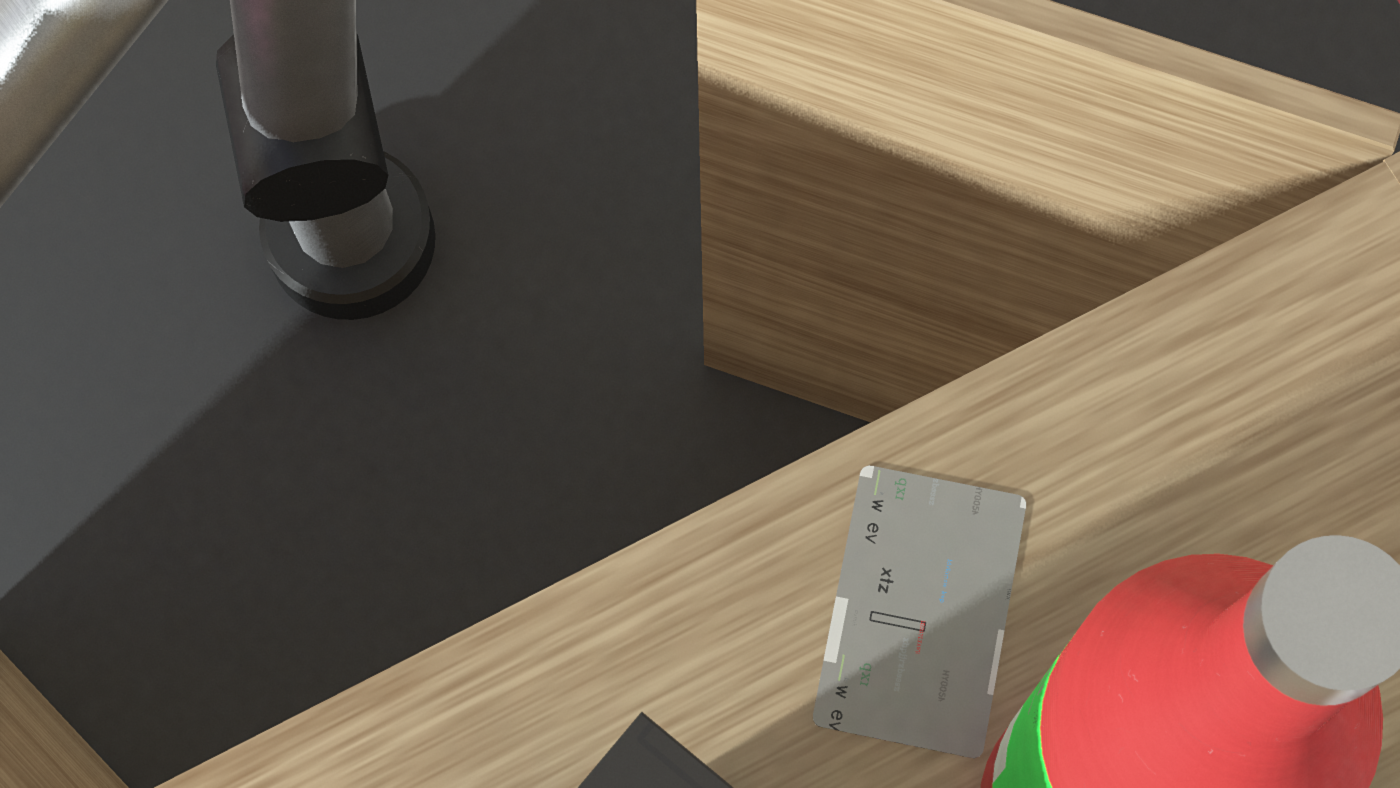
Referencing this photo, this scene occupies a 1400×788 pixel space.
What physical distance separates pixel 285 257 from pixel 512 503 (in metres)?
0.18

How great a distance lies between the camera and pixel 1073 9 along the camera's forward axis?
2.715 feet

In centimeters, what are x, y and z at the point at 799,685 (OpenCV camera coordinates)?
(3.1, 9.1, 76.1)

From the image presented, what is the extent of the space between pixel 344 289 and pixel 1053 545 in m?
0.62

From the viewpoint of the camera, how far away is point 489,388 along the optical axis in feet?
4.35

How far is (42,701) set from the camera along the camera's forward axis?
1246 millimetres

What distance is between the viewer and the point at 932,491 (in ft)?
2.55

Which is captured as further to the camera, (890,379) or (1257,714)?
(890,379)

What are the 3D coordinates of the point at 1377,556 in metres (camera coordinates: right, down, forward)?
(0.130, 0.031, 0.464)

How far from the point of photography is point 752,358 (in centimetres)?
128.3

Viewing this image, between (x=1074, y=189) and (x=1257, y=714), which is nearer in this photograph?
(x=1257, y=714)

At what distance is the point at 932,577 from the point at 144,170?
2.402 ft

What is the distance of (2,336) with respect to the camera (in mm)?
1337

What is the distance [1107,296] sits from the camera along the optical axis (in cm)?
102.4

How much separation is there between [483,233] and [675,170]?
11.3cm

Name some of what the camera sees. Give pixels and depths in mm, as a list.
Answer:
- card [920,612]: 767 mm

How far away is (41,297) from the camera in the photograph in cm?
134.3

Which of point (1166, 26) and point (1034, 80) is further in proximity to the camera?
point (1166, 26)
